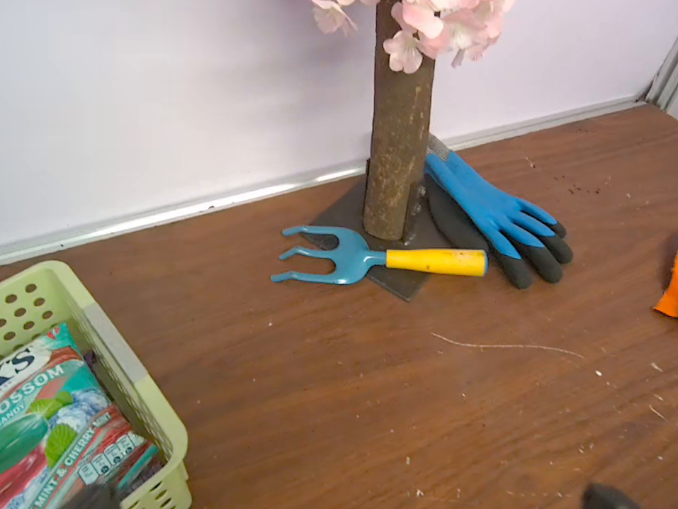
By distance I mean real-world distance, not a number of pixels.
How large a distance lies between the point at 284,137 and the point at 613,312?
0.40 meters

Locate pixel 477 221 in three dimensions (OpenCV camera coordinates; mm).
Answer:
(149, -34, 508)

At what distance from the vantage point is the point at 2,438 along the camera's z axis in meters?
0.32

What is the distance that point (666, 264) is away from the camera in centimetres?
52.6

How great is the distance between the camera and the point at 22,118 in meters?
0.45

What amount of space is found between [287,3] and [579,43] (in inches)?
17.01

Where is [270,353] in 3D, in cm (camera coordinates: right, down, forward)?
(-6.1, 8.1, 43.2)

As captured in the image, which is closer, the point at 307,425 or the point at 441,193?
the point at 307,425

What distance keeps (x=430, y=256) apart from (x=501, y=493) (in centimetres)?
20.2

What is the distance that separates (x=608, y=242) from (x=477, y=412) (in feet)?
0.88

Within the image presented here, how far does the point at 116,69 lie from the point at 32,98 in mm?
78

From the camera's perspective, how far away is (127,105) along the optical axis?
1.562ft

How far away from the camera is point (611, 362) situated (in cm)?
44.3

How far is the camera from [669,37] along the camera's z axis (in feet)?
2.32

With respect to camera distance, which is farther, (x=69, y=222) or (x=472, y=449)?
(x=69, y=222)

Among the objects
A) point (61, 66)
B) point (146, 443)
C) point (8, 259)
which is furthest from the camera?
point (8, 259)

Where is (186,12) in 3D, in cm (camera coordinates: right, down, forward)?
(-14.5, -21.5, 43.8)

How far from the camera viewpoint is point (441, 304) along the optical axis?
0.47 metres

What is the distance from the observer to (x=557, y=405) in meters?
0.42

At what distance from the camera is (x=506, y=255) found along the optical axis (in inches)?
19.23

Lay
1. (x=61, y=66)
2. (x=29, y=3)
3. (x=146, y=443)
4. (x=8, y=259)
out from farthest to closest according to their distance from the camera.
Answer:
(x=8, y=259) > (x=61, y=66) > (x=29, y=3) > (x=146, y=443)

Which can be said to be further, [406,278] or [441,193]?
[441,193]

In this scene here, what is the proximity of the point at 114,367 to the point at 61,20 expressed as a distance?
28.4cm
